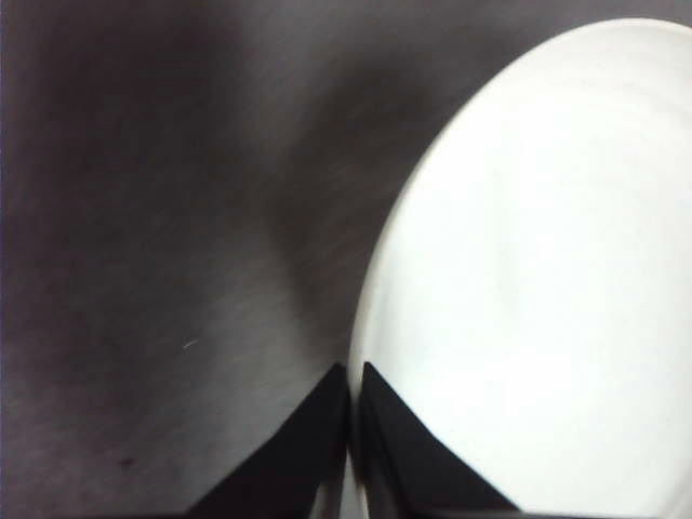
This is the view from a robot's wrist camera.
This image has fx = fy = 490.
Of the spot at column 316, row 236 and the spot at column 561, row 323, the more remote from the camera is the spot at column 316, row 236.
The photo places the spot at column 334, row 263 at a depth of 21.0 centimetres.
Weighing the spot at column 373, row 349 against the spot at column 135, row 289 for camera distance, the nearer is the spot at column 373, row 349.
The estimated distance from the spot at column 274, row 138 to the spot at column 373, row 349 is 11.2 centimetres.
